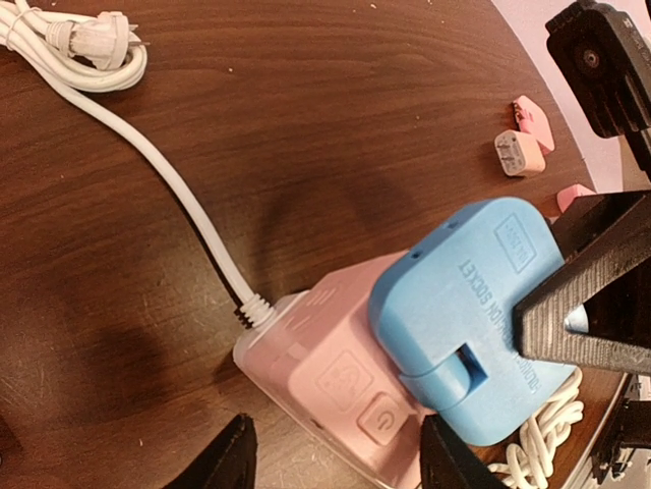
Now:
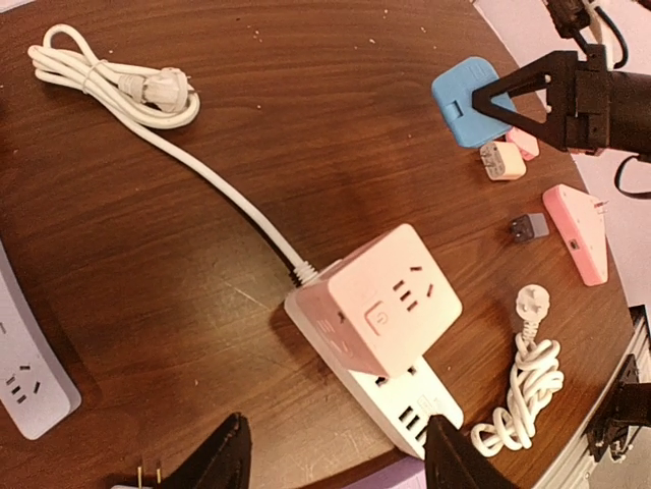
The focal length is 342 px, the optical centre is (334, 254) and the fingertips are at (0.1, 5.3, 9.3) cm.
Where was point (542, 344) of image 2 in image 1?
[564, 372]
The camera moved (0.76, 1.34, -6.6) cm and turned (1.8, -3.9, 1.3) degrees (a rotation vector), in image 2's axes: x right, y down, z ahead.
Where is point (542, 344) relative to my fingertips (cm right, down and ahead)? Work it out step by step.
In image 1: (564, 372)
Lens distortion: too large to triangulate
Depth by eye ≈ 27.5 cm
Right of the camera ≈ 19.7 cm
Down from the camera ≈ 8.5 cm
From the fingertips = (right, down, depth) - fingertips = (19.7, 8.5, 27.5) - (0.1, 5.3, 9.3) = (19.6, 3.2, 18.2) cm
Is that point where the fingertips would close? no
